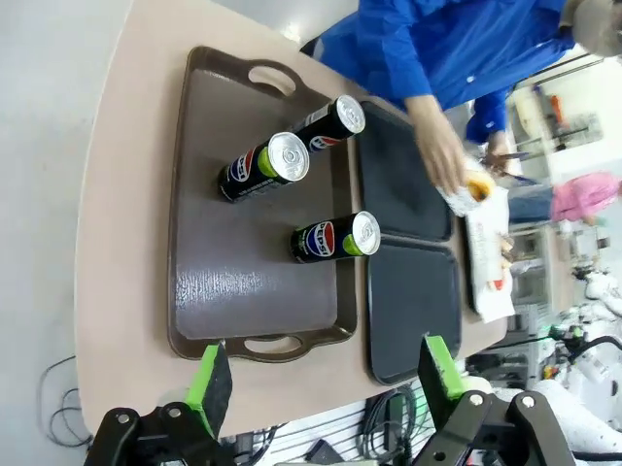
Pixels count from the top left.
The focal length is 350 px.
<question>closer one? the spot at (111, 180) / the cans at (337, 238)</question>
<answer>The spot at (111, 180).</answer>
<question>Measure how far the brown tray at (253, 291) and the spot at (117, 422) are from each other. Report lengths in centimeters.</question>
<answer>35.2 centimetres.</answer>
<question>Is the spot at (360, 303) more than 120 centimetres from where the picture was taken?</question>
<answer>No.</answer>
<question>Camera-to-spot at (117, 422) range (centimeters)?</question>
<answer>8.0 centimetres.</answer>
